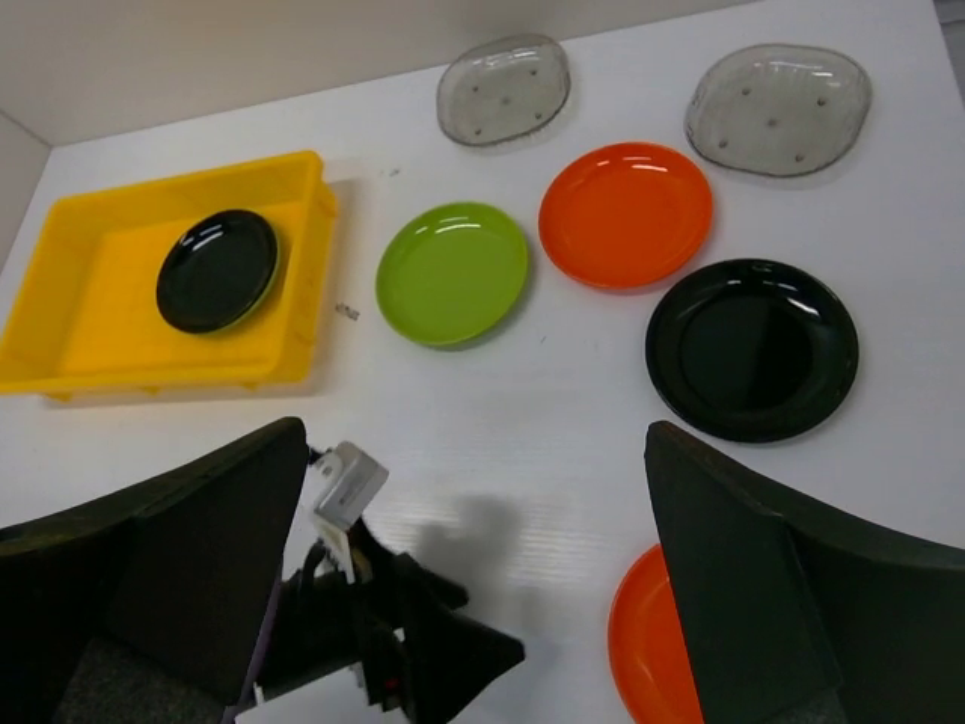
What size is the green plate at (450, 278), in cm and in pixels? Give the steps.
Real span ≈ 14.9 cm
Edge pixels: (396, 329), (508, 217)
Span in the image = √((508 - 396)² + (329 - 217)²) = 158 px
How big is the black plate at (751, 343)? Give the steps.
Real span ≈ 14.9 cm
Edge pixels: (646, 350), (857, 350)
Span in the image = 857 - 646 = 211 px
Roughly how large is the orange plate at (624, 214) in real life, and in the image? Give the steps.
Real span ≈ 15.1 cm
Edge pixels: (543, 242), (709, 187)
Span in the image = √((709 - 543)² + (242 - 187)²) = 175 px
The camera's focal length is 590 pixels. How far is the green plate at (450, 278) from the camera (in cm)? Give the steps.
Distance = focal length × real span / span in the image = 590 × 14.9 / 158 = 55.6 cm
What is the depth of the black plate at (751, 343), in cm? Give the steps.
Distance = focal length × real span / span in the image = 590 × 14.9 / 211 = 41.7 cm
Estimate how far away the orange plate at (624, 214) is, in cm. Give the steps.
Distance = focal length × real span / span in the image = 590 × 15.1 / 175 = 50.9 cm
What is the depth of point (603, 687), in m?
0.41
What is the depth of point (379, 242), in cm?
61.1
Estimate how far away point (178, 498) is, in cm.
9.2
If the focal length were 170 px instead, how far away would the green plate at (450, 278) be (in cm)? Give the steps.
Distance = focal length × real span / span in the image = 170 × 14.9 / 158 = 16.0 cm
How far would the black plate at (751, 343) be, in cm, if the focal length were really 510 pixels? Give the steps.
Distance = focal length × real span / span in the image = 510 × 14.9 / 211 = 36.0 cm
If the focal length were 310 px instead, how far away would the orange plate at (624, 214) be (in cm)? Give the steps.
Distance = focal length × real span / span in the image = 310 × 15.1 / 175 = 26.7 cm
